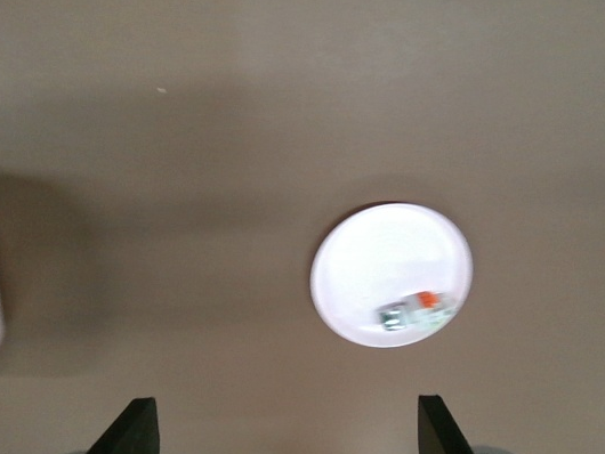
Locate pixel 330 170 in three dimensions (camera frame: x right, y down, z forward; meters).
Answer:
(0.031, -0.061, 0.485)

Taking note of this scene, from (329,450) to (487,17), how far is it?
22.51 inches

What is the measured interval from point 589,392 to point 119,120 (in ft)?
2.282

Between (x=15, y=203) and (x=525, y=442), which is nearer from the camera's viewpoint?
(x=15, y=203)

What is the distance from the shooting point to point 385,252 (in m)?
0.513

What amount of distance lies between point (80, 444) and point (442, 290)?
0.524 m

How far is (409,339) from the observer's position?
21.04 inches

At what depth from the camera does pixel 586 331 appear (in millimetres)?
560

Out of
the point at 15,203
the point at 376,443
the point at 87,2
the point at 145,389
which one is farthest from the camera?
the point at 376,443

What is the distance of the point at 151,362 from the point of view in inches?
21.89

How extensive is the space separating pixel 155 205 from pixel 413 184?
0.287 meters

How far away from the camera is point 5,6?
427 mm

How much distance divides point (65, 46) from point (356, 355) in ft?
1.541

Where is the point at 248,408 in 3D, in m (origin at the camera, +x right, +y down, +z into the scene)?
(-0.073, 0.244, 0.584)

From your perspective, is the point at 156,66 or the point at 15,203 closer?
the point at 156,66

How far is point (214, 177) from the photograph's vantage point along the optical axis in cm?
48.4

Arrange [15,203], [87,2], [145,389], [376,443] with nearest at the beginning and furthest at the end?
1. [87,2]
2. [15,203]
3. [145,389]
4. [376,443]

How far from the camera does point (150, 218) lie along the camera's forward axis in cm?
49.7

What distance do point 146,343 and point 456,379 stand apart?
405mm

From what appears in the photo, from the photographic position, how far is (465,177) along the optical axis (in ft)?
1.611

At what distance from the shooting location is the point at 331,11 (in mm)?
435

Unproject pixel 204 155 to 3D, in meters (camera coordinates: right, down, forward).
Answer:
(-0.103, -0.075, 0.476)

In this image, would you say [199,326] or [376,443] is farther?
[376,443]
